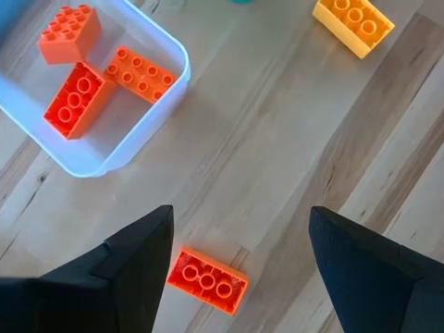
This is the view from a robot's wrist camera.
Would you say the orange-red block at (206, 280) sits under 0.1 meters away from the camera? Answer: no
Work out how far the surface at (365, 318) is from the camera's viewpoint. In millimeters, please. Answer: 74 millimeters
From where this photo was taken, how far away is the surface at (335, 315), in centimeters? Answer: 27.0 centimeters
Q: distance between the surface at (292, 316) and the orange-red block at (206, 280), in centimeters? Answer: 8.8 centimeters
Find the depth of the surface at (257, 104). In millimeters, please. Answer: 283 millimeters
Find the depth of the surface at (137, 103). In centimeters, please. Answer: 28.6 centimeters
